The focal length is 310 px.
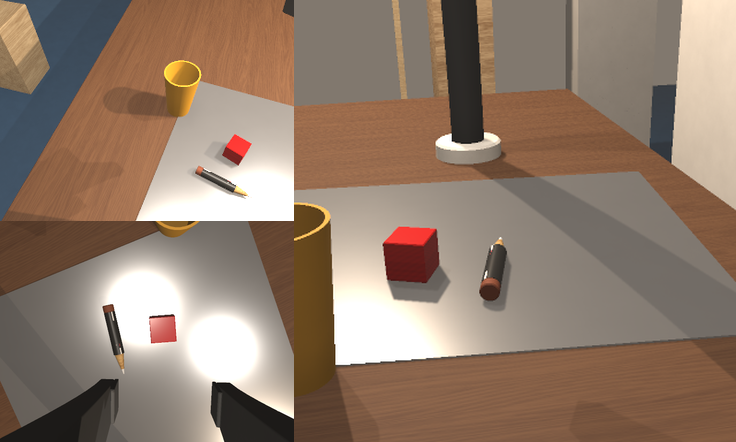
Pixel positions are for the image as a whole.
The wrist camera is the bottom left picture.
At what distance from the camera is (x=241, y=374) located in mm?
467

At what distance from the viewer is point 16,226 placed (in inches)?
17.77

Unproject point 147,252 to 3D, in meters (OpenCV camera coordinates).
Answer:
(0.000, -0.115, 0.449)

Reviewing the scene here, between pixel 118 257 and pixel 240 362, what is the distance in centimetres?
23.9

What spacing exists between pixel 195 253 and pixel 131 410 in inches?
10.10

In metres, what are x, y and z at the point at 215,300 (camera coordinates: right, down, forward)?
(0.101, -0.046, 0.454)

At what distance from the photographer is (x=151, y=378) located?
1.549 feet

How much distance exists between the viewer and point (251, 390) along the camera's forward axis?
47.0 cm

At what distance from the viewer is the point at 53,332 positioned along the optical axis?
46.8 centimetres

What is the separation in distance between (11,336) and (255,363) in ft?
1.216

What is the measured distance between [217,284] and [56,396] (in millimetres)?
299

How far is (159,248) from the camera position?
44.7 cm

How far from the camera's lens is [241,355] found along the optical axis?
46.3cm

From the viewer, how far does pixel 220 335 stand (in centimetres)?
46.1
